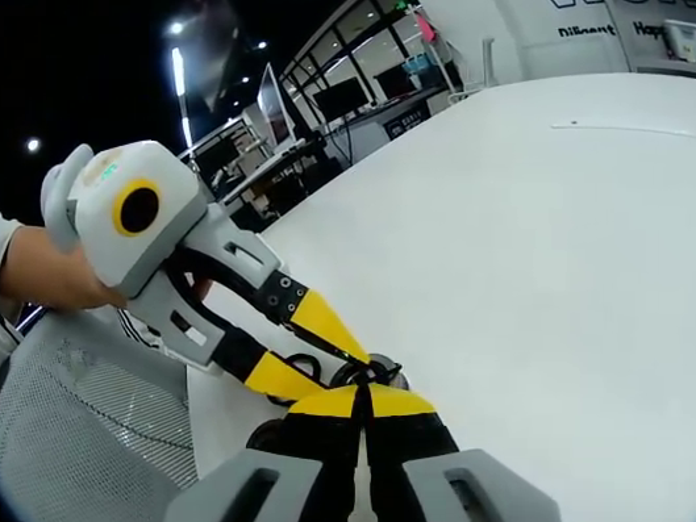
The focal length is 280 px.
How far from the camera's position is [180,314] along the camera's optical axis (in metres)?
0.13

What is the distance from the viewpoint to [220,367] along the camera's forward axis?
0.13 m

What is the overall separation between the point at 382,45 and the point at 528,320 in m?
4.09

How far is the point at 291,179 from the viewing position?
3121 mm

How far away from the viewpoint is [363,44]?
3098 millimetres

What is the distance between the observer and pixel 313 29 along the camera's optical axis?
3136 millimetres

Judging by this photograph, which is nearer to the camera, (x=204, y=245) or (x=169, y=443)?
(x=204, y=245)

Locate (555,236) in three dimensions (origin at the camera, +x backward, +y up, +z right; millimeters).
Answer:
(-160, 17, 149)

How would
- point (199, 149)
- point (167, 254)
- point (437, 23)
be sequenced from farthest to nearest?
1. point (199, 149)
2. point (437, 23)
3. point (167, 254)

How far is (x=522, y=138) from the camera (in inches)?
12.41

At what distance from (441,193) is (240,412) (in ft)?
0.98

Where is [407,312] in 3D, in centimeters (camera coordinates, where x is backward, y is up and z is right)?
(-18.8, -3.6, 4.1)

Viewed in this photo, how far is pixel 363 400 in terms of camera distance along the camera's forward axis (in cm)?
9.9

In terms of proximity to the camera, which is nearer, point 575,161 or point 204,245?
point 204,245

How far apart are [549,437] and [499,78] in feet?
6.97

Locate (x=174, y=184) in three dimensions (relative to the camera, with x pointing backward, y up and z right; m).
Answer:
(-0.104, 0.034, -0.078)

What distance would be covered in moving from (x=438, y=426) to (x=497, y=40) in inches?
85.59

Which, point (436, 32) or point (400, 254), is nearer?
point (400, 254)

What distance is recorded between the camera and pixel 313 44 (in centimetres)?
351.4

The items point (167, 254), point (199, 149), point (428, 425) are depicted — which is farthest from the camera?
point (199, 149)

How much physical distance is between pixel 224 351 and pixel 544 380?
0.15 meters

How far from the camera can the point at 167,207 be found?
0.339 ft

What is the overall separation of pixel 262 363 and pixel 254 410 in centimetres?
8.7
